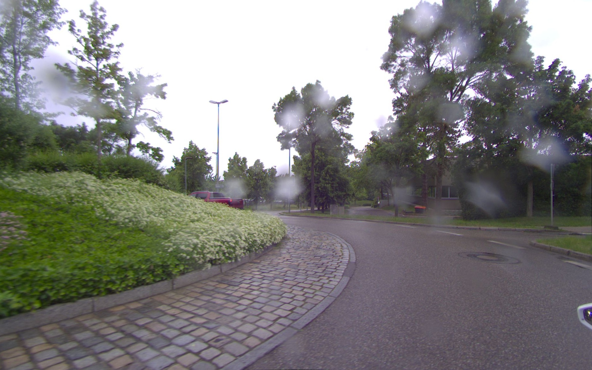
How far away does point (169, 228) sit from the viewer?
218 inches

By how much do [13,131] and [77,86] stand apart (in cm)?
171

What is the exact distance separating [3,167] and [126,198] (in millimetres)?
2738

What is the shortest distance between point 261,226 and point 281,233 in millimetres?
1519

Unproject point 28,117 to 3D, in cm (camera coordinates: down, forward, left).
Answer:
(-162, 735, 654)

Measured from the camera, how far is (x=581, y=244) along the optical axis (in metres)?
7.82

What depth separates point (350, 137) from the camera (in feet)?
81.7

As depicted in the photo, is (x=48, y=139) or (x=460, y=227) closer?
(x=48, y=139)

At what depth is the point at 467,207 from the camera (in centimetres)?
2323

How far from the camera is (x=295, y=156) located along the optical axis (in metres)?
43.2

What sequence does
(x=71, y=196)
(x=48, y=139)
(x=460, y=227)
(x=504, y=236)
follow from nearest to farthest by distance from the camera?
(x=71, y=196)
(x=504, y=236)
(x=48, y=139)
(x=460, y=227)

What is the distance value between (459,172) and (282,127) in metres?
14.2

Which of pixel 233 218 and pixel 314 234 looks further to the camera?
pixel 314 234

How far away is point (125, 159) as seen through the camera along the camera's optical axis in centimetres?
1053

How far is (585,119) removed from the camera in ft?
60.9

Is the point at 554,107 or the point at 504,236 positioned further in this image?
the point at 554,107

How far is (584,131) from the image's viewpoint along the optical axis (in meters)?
17.4

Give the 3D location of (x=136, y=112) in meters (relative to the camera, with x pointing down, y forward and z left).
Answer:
(-3.07, 13.04, 6.94)

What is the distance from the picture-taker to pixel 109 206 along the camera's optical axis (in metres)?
5.94

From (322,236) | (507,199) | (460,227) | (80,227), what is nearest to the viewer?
(80,227)

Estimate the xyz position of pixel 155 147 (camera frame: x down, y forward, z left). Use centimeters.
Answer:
(-186, 1478, 697)

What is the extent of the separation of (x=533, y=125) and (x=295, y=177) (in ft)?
71.6

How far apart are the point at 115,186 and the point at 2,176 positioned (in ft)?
6.51
